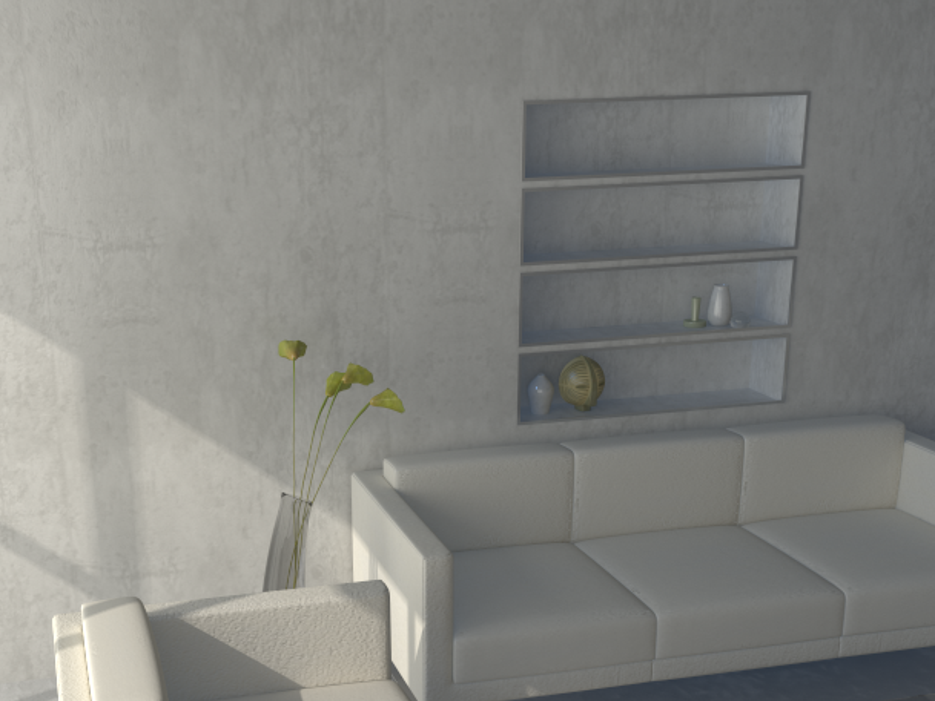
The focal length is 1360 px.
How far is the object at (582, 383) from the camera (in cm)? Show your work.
Edge pixels: (582, 356), (582, 411)
Real span: about 18.2 cm
Span in the image = 411 - 356 = 55 px
Distance from the camera = focal length * real span / span in the image = 1360 * 18.2 / 55 = 450.0 cm
